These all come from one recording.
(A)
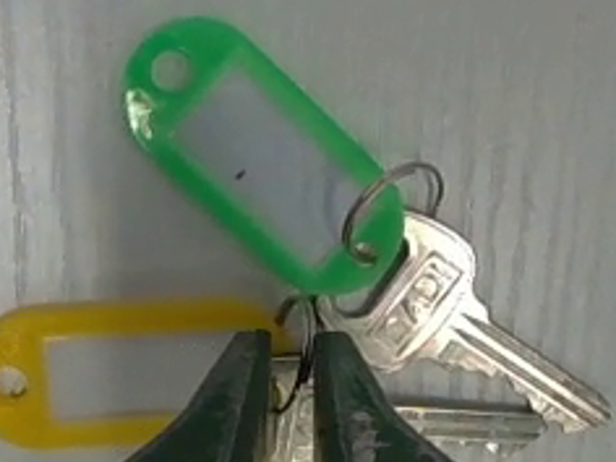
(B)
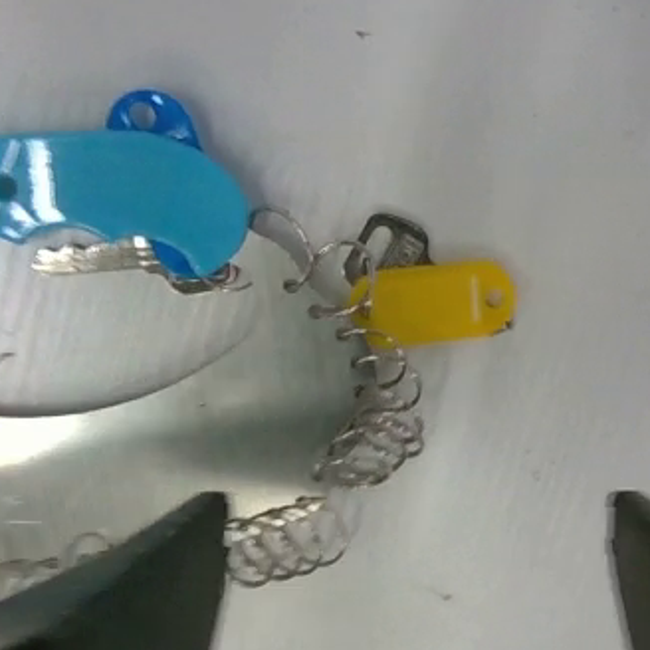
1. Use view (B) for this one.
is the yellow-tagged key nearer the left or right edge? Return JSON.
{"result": "right"}
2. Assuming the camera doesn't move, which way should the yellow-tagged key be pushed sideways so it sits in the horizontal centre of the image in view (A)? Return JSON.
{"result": "right"}
